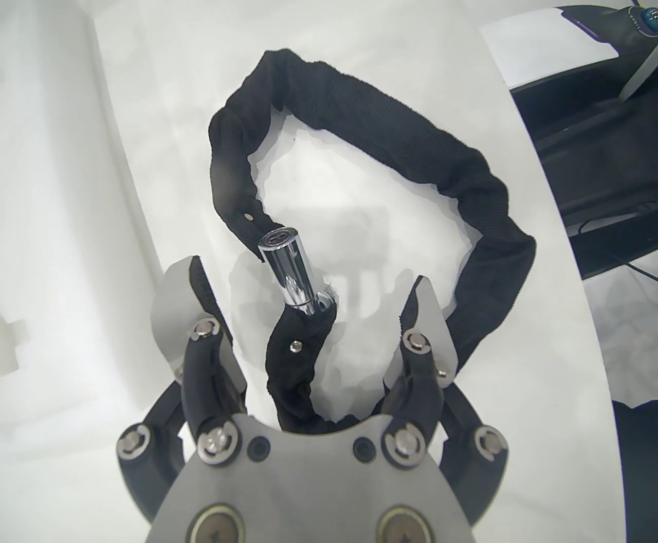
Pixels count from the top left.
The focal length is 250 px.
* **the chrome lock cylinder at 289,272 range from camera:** 11.3 cm
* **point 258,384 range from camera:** 15.6 cm
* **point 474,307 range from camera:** 12.8 cm
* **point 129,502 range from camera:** 16.5 cm
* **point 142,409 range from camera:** 12.7 cm
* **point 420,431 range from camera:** 6.7 cm
